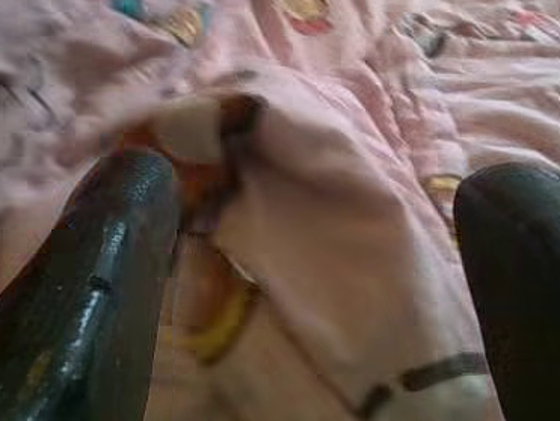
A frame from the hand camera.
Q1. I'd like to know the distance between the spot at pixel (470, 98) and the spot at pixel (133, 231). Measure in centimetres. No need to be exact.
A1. roughly 50 centimetres

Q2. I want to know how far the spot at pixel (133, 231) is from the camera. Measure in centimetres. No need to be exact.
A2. Approximately 8 centimetres.

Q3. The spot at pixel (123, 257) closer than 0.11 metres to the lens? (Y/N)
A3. Y

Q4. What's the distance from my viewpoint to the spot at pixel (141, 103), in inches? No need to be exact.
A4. Approximately 18 inches.

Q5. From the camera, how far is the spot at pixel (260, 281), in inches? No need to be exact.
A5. It's roughly 12 inches from the lens.

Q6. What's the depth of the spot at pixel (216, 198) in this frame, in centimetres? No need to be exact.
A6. About 33 centimetres from the camera.

